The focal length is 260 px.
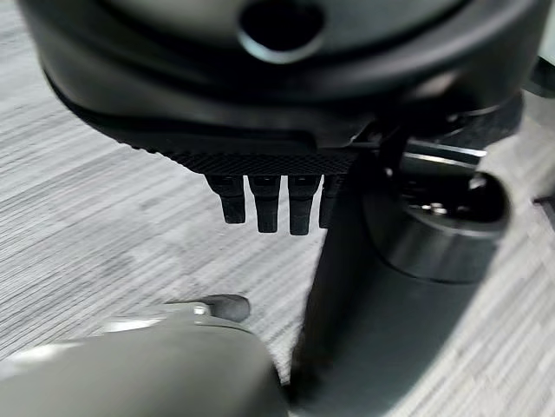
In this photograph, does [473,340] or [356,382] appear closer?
[356,382]

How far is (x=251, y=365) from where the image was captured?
11.9 cm

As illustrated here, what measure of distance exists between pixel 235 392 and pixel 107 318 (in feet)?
1.673

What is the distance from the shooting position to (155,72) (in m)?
0.048

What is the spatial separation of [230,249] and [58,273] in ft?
1.014

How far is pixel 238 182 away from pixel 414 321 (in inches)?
3.78

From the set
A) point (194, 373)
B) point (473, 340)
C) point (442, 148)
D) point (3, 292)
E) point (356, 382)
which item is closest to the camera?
point (442, 148)

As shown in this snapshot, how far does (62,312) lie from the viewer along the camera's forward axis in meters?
0.477

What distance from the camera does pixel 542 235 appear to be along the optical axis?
976 millimetres

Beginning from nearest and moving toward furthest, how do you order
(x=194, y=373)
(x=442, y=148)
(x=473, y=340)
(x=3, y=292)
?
(x=442, y=148) < (x=194, y=373) < (x=3, y=292) < (x=473, y=340)

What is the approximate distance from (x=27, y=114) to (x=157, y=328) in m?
0.608

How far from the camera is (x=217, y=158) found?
8.2 cm

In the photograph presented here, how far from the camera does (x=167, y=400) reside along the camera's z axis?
0.113 m

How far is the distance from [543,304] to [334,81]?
129.4 centimetres

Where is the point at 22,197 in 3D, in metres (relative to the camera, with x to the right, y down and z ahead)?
(-0.492, -0.041, 0.478)

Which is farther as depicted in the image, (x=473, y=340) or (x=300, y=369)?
(x=473, y=340)

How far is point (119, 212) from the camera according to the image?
1.704 feet

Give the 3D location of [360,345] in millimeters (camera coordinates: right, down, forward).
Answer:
(18, 32, 68)

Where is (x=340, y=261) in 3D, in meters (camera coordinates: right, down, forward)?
(0.012, 0.010, 0.064)

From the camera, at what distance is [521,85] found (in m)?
0.053

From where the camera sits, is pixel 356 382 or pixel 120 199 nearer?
pixel 356 382

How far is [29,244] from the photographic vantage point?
47.2 centimetres
